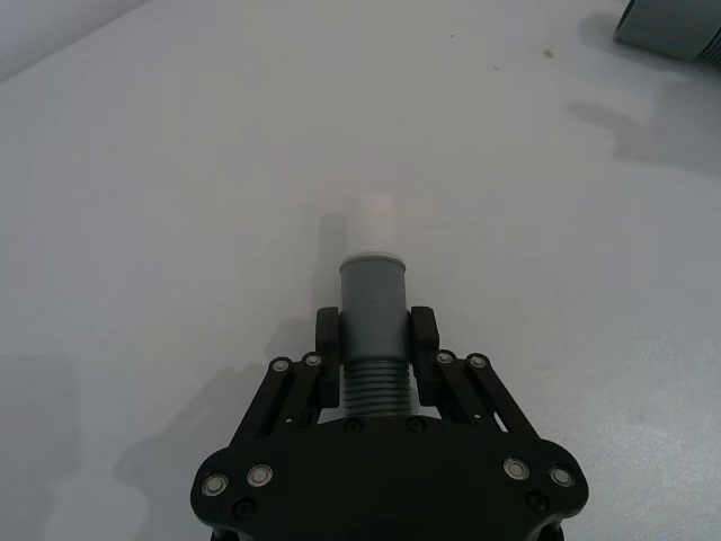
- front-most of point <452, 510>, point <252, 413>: point <452, 510>
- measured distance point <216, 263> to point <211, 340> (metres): 0.035
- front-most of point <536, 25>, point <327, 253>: point <327, 253>
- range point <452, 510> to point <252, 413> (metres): 0.064
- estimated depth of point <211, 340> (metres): 0.182
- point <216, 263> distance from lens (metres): 0.195
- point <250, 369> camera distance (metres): 0.178
